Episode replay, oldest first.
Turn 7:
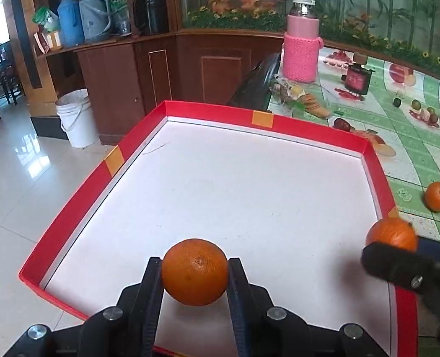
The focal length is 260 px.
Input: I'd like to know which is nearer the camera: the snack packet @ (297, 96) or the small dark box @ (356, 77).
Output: The snack packet
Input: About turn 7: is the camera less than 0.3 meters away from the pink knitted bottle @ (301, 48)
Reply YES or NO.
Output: NO
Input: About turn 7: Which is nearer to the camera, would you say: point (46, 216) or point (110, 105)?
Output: Point (46, 216)
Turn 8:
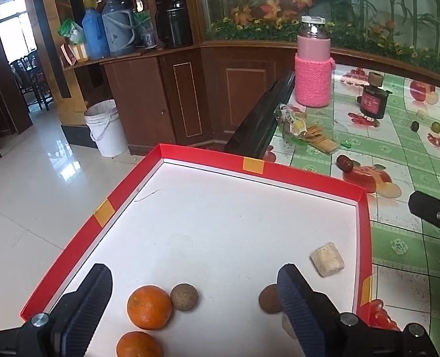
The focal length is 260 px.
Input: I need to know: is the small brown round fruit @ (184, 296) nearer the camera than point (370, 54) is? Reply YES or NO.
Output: YES
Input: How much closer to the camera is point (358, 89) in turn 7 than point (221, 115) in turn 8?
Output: 1.080 meters
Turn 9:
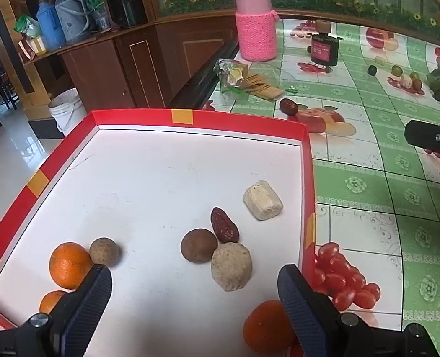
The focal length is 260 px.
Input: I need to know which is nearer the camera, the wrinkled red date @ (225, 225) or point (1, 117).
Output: The wrinkled red date @ (225, 225)
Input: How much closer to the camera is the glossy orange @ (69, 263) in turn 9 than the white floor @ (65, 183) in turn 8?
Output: 1.481 meters
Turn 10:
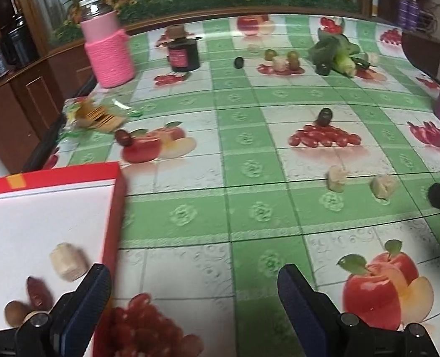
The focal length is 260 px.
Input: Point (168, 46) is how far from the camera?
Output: ~0.425 meters
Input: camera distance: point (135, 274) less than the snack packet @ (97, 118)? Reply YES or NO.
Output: YES
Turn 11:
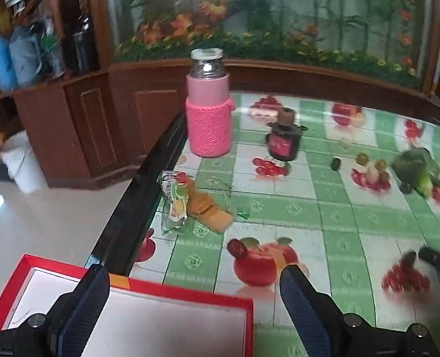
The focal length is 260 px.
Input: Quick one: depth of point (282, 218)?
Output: ~0.349 meters
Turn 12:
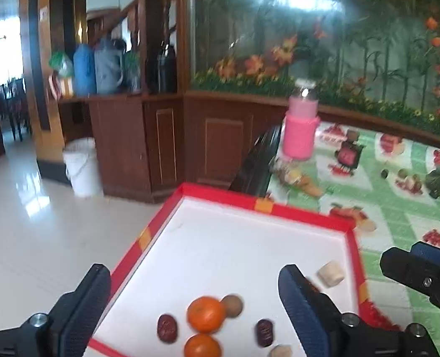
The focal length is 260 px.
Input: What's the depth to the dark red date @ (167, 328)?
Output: ~0.190 meters
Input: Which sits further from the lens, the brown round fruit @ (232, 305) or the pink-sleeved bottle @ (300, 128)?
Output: The pink-sleeved bottle
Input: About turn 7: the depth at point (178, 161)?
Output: ~0.257 meters
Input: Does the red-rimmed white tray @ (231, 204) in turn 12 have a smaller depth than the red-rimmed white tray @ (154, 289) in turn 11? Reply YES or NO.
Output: NO
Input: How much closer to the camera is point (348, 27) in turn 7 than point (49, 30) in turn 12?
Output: 0.233 meters
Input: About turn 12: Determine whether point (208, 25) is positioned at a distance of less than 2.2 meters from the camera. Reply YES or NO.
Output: YES
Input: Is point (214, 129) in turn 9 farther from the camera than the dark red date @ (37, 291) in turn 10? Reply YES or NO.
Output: YES
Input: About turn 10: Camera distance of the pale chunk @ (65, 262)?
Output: ~0.158 meters
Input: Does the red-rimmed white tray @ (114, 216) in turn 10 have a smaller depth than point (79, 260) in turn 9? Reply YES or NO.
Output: NO
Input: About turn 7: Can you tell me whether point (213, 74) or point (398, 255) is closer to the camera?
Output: Point (398, 255)
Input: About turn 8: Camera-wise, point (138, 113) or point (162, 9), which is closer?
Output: Point (162, 9)
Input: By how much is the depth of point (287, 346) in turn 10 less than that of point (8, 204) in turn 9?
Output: 1.213 meters
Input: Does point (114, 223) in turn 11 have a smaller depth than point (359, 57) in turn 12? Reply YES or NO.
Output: YES
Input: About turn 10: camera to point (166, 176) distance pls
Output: ~0.253 meters
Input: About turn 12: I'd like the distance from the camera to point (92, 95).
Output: ~1.424 meters
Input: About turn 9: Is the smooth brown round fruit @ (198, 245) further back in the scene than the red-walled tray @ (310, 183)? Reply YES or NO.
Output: NO
